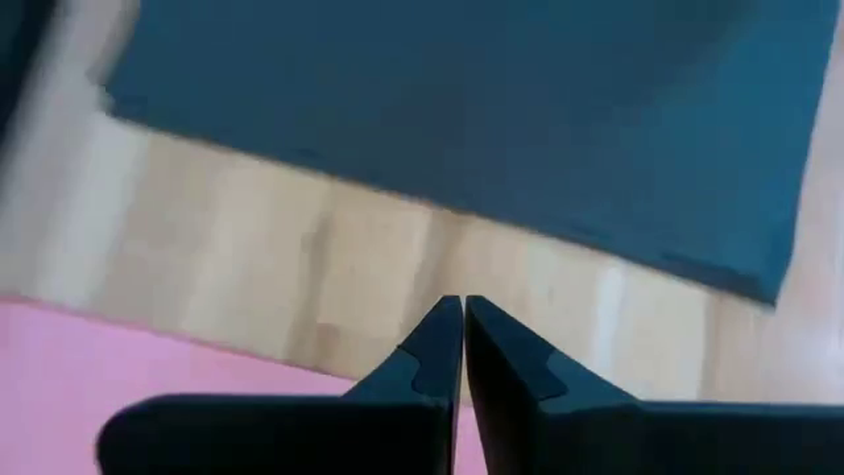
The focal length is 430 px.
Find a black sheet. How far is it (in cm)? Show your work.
Pixel: (596, 120)
Opposite edges: (138, 22), (806, 152)
Apparent span = sqrt((806 - 138)^2 + (152 - 22)^2) = 681 px
True span: about 31.4 cm
Distance from the camera = focal length * true span / apparent span = 430 * 31.4 / 681 = 19.8 cm
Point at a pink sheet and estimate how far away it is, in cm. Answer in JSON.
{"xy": [83, 364], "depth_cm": 17.7}
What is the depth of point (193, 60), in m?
0.196
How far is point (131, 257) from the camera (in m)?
0.184
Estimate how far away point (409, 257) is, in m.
0.184
